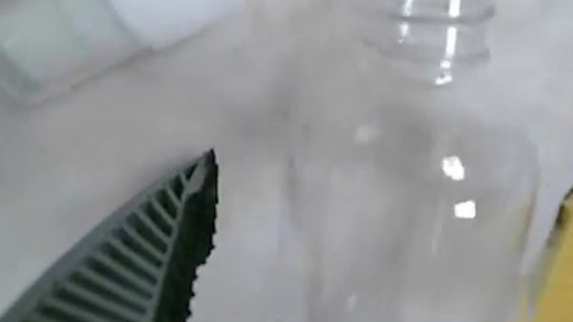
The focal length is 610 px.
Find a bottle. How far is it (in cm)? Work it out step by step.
Pixel: (412, 194)
Edge pixels: (290, 177), (534, 186)
Span in pixels = √((534 - 290)² + (186 - 177)²) = 244 px
Real span ≈ 5.3 cm
Depth = focal length × real span / span in pixels = 610 × 5.3 / 244 = 13.2 cm
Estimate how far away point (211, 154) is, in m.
0.13
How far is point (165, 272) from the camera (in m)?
0.10
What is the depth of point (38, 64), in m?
0.11
